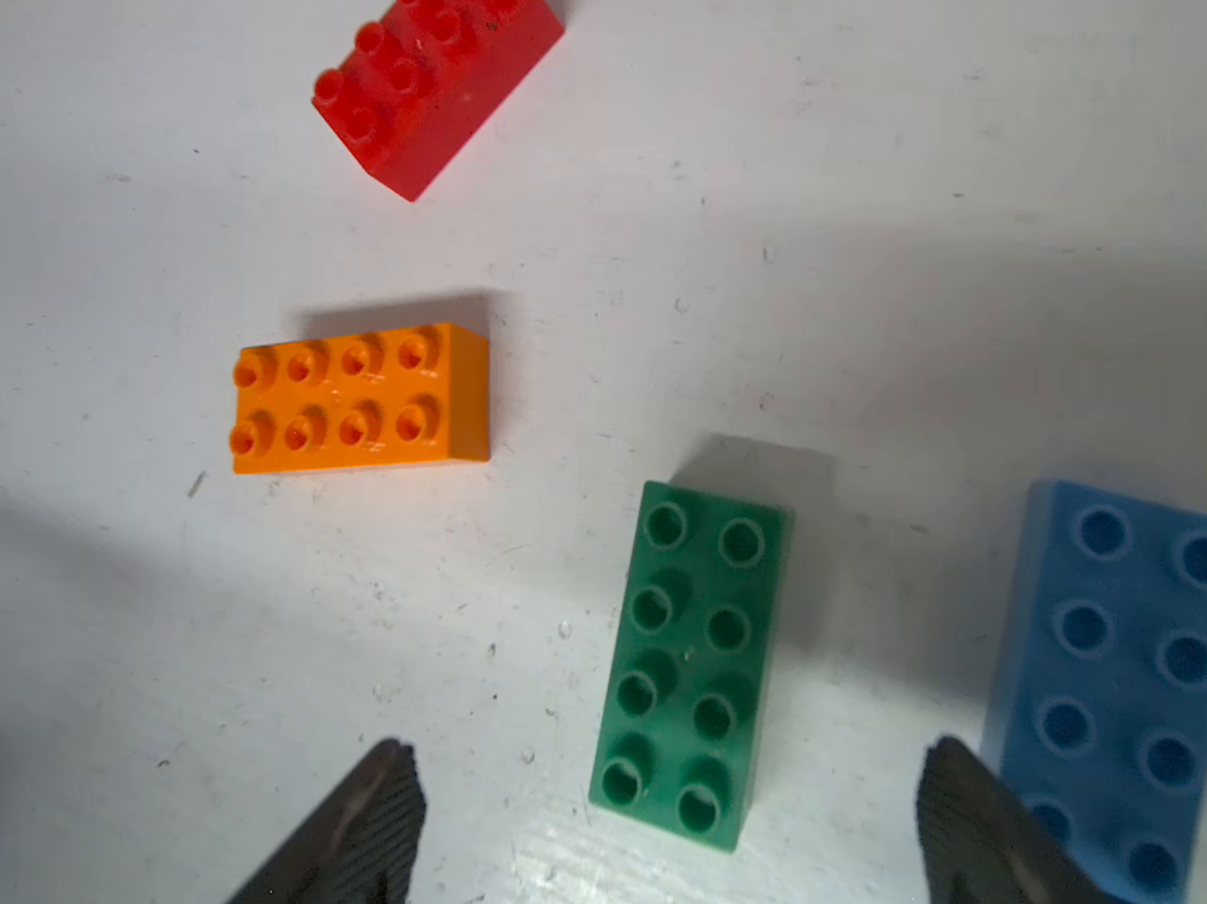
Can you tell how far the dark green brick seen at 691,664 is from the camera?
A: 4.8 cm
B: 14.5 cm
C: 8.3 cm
B
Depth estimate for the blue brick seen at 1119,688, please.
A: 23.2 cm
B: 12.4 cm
B
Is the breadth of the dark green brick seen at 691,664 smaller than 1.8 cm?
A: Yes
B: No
B
